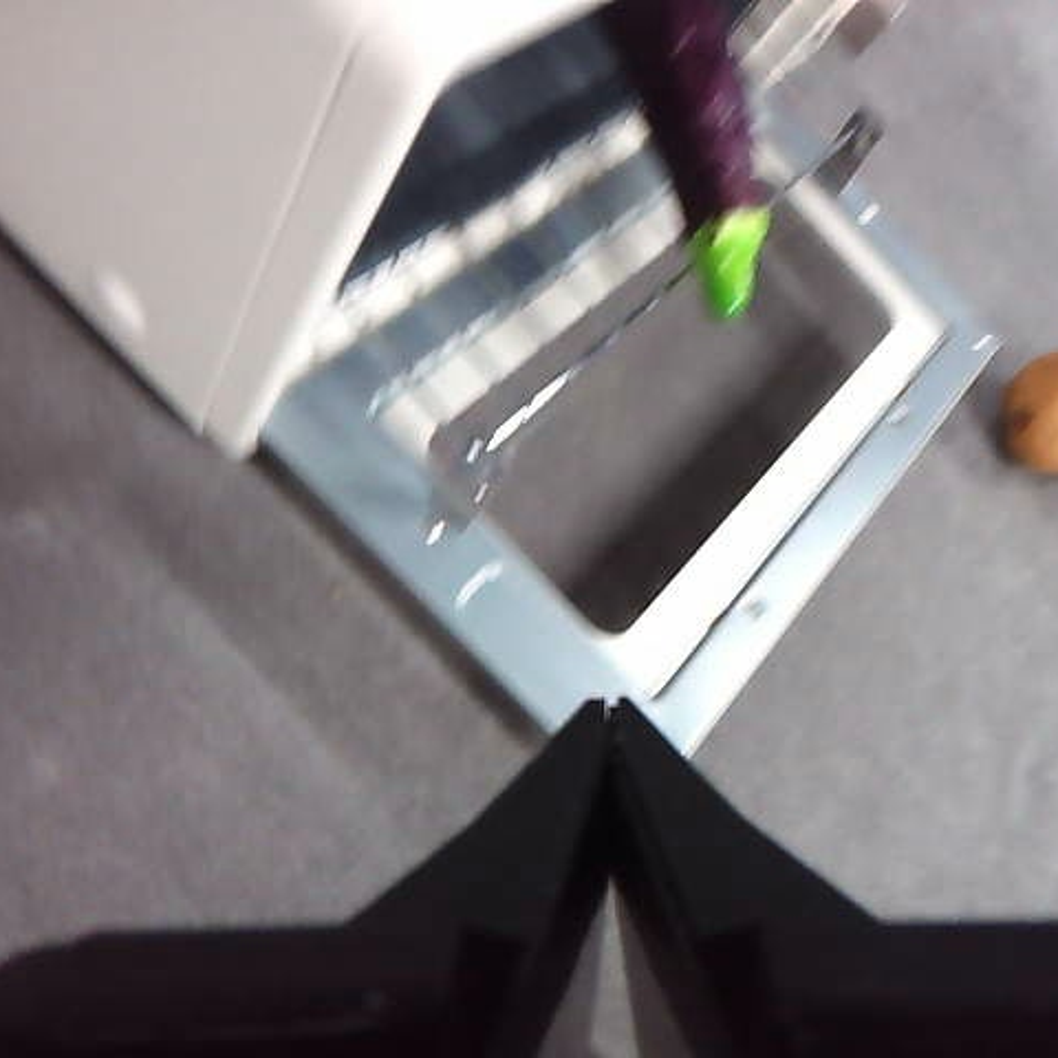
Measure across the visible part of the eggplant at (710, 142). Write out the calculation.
Real span ≈ 3.0 cm
Edges: (663, 161), (751, 127)
Apparent span = √((751 - 663)² + (161 - 127)²) = 94 px
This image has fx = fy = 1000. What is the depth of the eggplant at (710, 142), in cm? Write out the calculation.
Depth = focal length × real span / apparent span = 1000 × 3.0 / 94 = 31.9 cm
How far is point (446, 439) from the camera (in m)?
0.315
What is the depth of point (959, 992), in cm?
5.2
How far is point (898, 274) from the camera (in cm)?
44.3
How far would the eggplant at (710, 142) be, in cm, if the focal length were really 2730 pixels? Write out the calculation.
Depth = focal length × real span / apparent span = 2730 × 3.0 / 94 = 87.1 cm
